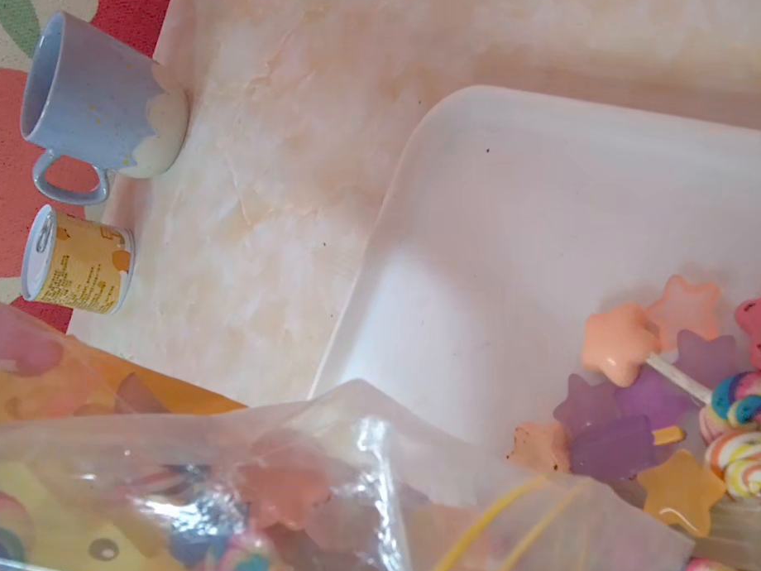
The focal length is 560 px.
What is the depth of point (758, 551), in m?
0.139
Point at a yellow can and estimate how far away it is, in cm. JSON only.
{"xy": [76, 254], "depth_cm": 43.8}
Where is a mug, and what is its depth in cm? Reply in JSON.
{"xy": [103, 103], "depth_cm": 39.4}
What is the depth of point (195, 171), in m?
0.420
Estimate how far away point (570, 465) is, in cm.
17.9
